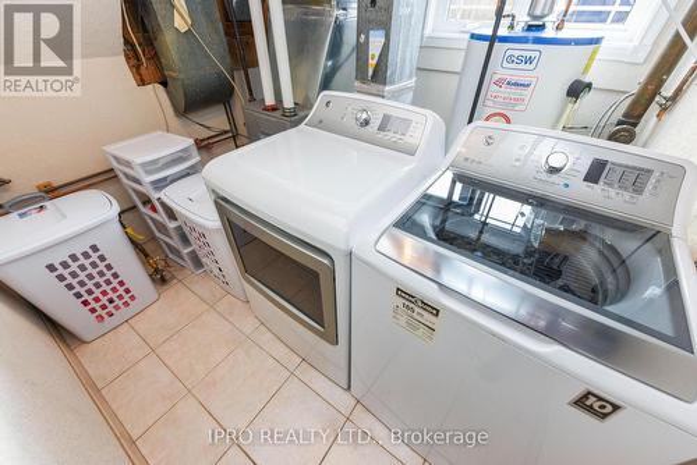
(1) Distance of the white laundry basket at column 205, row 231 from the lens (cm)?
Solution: around 150.0 cm
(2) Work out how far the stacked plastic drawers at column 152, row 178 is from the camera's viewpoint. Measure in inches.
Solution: around 63.5 in
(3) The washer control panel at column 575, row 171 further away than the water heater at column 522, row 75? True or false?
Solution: false
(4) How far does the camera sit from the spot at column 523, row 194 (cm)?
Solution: around 102.3 cm
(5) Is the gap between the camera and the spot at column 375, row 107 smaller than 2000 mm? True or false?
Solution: true
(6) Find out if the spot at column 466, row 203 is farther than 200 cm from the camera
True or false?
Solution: false
